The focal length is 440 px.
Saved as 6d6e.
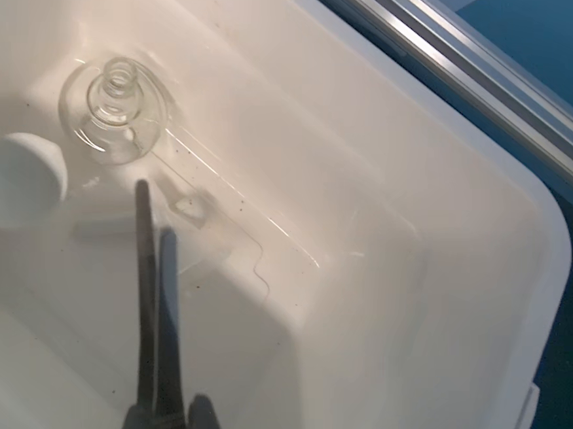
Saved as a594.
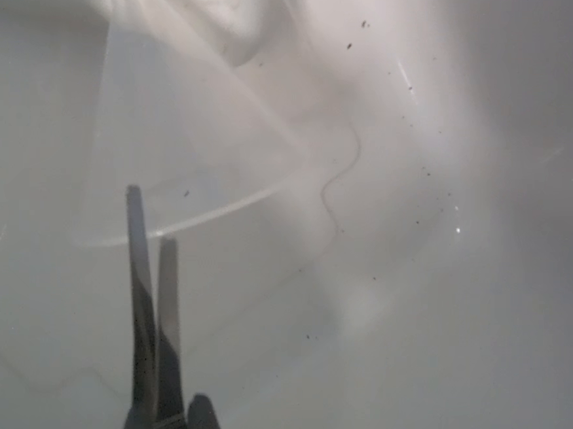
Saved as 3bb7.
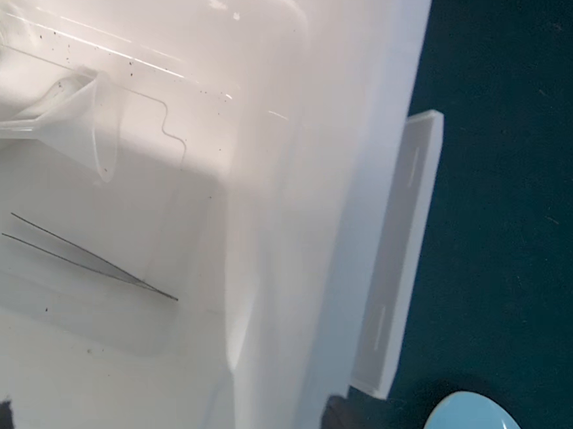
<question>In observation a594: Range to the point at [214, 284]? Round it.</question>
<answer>I'd estimate 16 centimeters.</answer>
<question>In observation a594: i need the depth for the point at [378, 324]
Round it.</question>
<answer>It's 18 centimeters away.</answer>
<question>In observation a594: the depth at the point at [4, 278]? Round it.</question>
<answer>Looks like 12 centimeters.</answer>
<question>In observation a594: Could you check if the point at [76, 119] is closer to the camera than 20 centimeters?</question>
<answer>Yes.</answer>
